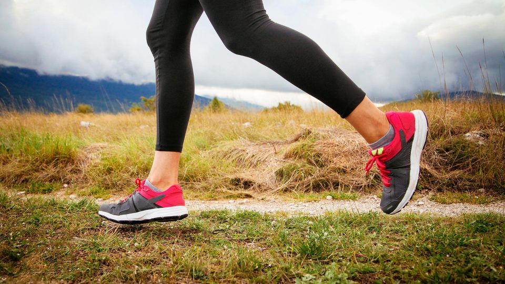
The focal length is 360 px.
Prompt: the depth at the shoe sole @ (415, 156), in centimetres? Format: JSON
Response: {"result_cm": 93.3}

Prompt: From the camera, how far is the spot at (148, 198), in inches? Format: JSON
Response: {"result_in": 41.3}

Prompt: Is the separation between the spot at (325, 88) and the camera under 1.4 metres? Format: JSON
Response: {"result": true}

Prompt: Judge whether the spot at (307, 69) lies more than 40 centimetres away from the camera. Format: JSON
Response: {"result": true}

